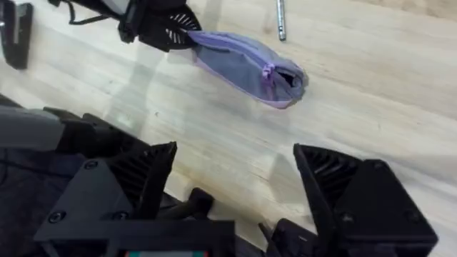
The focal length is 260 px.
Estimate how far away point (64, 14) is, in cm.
68.0
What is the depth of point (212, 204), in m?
0.497
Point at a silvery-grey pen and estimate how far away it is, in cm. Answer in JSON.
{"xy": [281, 28], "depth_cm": 46.3}
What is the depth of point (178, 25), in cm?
43.6
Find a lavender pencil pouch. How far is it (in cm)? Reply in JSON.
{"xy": [265, 75], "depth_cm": 38.0}
